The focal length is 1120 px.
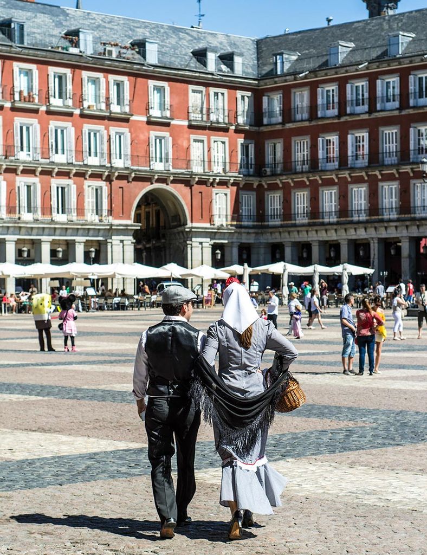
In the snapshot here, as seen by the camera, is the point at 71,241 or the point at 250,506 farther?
the point at 71,241

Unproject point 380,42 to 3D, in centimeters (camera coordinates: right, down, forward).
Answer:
(1106, -1559, 7425)

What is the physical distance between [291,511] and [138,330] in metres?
28.2

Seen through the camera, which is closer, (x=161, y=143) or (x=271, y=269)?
(x=271, y=269)

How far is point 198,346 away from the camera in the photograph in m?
8.10

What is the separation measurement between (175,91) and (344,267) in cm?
2331

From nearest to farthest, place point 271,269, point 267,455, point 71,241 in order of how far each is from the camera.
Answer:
point 267,455
point 271,269
point 71,241

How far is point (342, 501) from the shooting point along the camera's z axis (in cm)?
870

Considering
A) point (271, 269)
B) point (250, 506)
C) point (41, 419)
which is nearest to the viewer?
point (250, 506)

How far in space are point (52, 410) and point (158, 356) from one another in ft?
23.3

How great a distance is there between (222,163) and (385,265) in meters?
13.2

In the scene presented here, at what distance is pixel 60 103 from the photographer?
2724 inches

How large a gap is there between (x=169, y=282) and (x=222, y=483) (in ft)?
208

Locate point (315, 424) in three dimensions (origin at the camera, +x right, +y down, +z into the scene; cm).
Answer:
(120, 174, 1327)

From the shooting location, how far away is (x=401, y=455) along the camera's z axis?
35.6 ft

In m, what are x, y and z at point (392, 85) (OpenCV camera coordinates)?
(11.57, -12.45, 72.50)

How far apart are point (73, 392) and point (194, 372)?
369 inches

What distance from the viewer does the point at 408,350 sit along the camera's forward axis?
87.5 ft

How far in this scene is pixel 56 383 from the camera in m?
18.7

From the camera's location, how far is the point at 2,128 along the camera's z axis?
219ft

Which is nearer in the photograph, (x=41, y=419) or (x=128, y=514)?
(x=128, y=514)

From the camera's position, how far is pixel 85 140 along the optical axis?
7081 centimetres

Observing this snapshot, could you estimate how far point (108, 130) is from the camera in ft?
235
